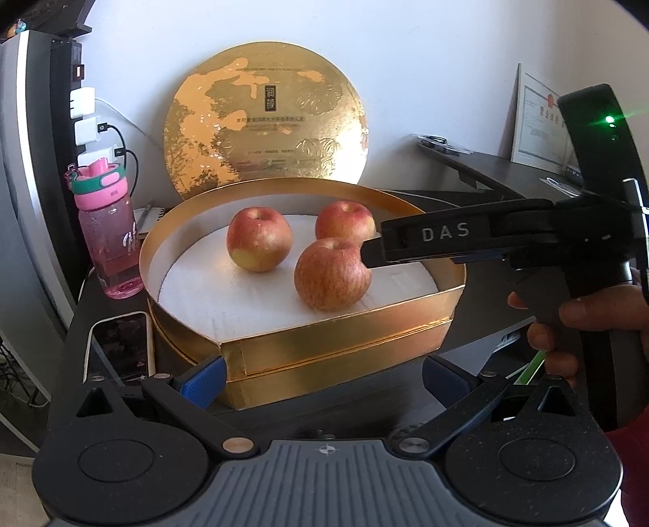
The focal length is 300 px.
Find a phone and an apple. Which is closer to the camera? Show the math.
Phone: pixel (120, 343), depth ≈ 25.8 cm
Apple: pixel (260, 236), depth ≈ 32.4 cm
Comparison: 25.8 < 32.4
Closer: phone
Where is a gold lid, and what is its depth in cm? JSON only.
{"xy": [260, 110], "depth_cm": 42.8}
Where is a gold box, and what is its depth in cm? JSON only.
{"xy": [289, 363], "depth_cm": 22.4}
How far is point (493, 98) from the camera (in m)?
0.625
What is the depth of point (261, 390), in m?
0.229
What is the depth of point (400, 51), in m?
0.495
